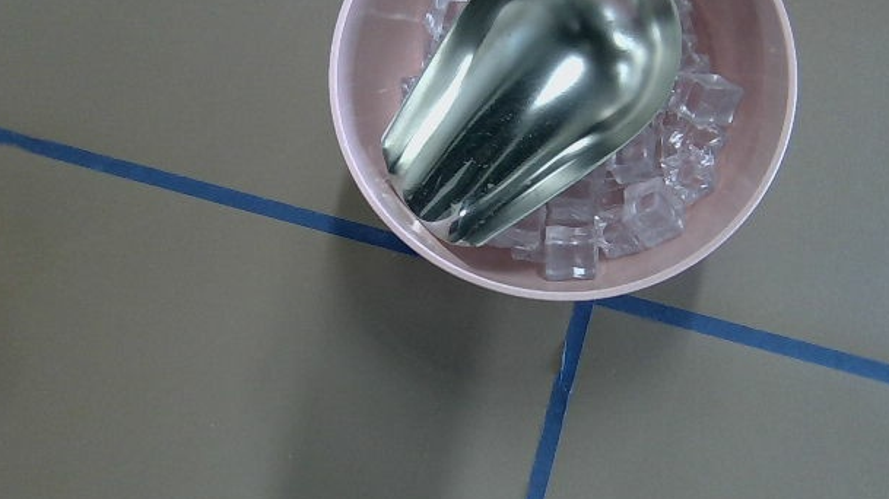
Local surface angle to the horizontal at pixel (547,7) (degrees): 18
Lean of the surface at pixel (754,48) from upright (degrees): 13
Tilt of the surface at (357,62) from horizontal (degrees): 70
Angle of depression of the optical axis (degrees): 81
